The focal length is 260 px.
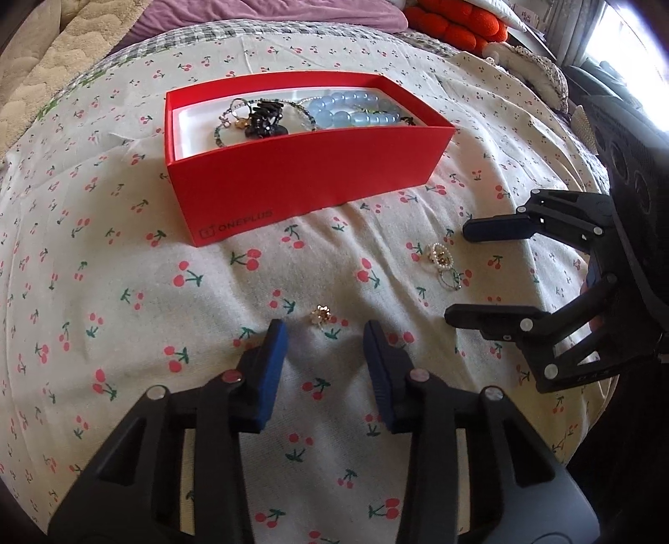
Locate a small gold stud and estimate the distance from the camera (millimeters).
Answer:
(320,314), 124 millimeters

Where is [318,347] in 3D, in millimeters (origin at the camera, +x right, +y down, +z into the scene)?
(-2, 39, 116)

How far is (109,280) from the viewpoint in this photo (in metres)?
0.10

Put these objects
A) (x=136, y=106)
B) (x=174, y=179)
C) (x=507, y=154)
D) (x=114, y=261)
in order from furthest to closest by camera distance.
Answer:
1. (x=507, y=154)
2. (x=136, y=106)
3. (x=114, y=261)
4. (x=174, y=179)

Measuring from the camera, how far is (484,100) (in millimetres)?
308

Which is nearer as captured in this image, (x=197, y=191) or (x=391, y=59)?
(x=197, y=191)

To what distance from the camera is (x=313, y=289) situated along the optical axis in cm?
13.0

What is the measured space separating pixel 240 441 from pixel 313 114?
0.582 ft

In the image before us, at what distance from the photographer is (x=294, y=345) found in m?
0.12

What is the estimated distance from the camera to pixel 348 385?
10.9 cm

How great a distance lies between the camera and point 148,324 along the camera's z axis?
0.324ft

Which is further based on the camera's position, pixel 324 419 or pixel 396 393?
pixel 324 419

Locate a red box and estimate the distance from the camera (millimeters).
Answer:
[317,176], 129 millimeters

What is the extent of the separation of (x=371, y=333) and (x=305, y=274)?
4.7cm

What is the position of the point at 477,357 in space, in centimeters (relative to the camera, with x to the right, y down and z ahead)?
(8.8, 5.4, 12.1)

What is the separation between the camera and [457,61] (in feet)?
1.22

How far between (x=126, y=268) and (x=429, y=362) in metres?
0.17

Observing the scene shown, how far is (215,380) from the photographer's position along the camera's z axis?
0.07 metres

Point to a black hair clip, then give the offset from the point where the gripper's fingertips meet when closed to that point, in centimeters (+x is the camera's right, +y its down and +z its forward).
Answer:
(263, 119), offset (-3.1, -11.0, -1.3)

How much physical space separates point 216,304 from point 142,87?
0.30 m
